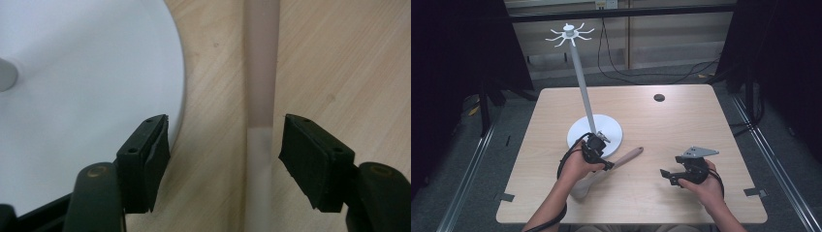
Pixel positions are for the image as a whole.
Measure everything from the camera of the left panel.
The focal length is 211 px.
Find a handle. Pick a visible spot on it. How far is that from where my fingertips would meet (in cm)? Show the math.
Where the fingertips would meet: at (224, 128), depth ~ 11.2 cm
Handle: at (261, 87), depth ~ 13.4 cm
Forward = object depth - fingertip depth = 13.4 - 11.2 = 2.2 cm
Right of the fingertips ~ 2.6 cm
Down from the fingertips ~ -2.5 cm
Distance = sqrt(forward**2 + right**2 + down**2) = sqrt(2.2**2 + 2.6**2 + (-2.5)**2) = 4.2 cm
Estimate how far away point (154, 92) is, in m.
0.119
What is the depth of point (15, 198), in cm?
10.5
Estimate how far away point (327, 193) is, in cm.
6.9
